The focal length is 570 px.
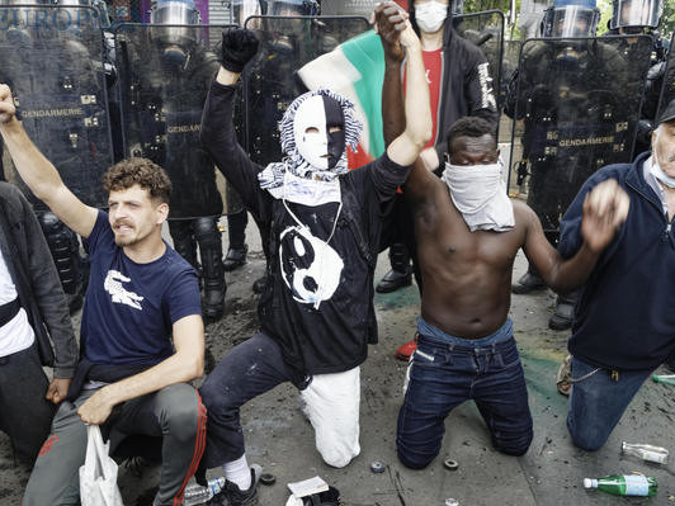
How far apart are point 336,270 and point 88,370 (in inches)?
48.6

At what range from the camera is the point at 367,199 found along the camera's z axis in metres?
2.74

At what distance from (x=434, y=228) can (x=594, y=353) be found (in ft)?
3.39

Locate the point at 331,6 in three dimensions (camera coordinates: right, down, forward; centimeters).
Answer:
(-22, -811, 1919)

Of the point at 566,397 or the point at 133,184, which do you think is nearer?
the point at 133,184

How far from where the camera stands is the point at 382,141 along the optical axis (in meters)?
3.50

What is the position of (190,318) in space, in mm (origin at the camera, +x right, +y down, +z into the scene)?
(-624, 281, 2374)

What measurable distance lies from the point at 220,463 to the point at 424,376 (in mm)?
1074

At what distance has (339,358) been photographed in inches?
107

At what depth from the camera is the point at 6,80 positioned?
4.08 m

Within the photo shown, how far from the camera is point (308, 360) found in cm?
270

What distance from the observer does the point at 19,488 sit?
263cm

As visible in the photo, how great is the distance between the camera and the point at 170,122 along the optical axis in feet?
14.6

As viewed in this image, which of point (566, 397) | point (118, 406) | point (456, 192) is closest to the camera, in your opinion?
point (118, 406)

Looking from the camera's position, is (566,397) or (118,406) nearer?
(118,406)

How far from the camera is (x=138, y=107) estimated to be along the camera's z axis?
14.4 feet

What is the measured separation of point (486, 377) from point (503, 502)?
59 cm

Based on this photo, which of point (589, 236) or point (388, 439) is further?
point (388, 439)

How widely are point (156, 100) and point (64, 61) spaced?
70 centimetres

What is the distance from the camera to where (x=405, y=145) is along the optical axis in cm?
256

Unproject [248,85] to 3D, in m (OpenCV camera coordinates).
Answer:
(-0.71, -1.32, 4.54)

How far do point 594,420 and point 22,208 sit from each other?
3018 millimetres

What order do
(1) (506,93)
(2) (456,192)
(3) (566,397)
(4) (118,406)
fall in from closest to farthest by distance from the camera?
(4) (118,406)
(2) (456,192)
(3) (566,397)
(1) (506,93)
